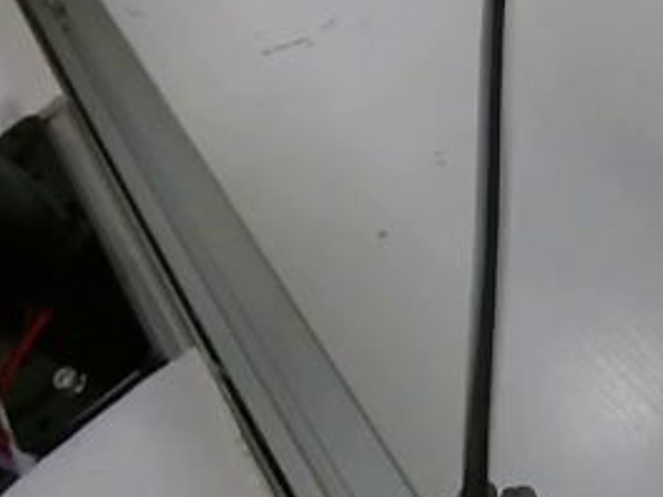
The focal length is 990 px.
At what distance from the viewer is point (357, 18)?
49.3cm

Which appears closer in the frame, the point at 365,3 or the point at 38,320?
the point at 38,320

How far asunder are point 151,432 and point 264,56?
0.663 feet

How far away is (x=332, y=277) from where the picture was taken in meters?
0.410

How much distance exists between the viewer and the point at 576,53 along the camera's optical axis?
0.413 metres

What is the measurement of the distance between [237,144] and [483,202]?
0.144 metres

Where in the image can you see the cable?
[490,164]

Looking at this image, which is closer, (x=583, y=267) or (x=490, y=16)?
(x=583, y=267)

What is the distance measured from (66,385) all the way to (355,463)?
0.474 feet

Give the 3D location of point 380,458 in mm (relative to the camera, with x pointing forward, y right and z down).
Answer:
(350, 17, 75)

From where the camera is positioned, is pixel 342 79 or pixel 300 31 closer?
pixel 342 79

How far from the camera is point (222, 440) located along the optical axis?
1.248 ft

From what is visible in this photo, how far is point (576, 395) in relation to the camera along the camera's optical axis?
12.77 inches

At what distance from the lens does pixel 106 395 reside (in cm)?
42.3

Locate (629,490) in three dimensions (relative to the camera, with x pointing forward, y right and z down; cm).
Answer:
(29.6, 9.3, 7.6)

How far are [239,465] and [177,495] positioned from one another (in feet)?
0.089

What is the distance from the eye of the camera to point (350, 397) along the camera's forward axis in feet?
1.221

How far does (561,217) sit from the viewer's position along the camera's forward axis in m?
0.370
